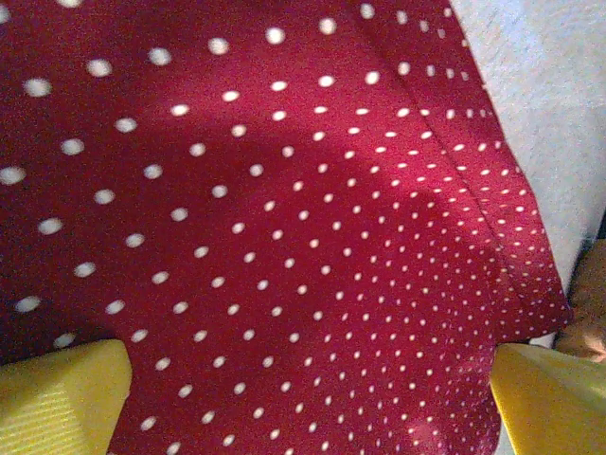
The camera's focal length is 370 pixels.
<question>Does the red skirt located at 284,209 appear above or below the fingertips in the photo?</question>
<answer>Above.</answer>
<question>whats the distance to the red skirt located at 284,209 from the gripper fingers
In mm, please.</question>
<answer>Roughly 50 mm.</answer>
